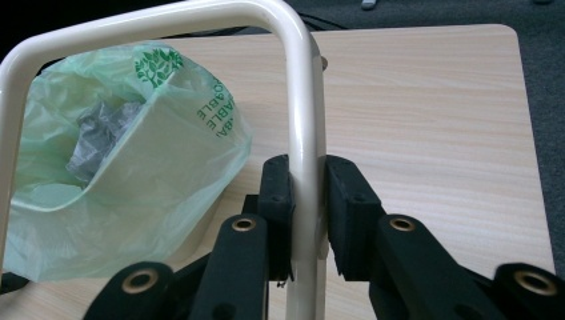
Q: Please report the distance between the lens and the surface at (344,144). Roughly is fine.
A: Approx. 13 in
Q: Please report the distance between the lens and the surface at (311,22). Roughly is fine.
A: Approx. 63 in
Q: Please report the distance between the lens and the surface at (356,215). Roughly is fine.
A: Approx. 3 in
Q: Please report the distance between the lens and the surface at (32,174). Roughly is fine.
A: Approx. 10 in
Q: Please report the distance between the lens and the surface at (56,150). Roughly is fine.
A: Approx. 11 in
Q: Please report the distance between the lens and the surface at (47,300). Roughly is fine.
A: Approx. 12 in
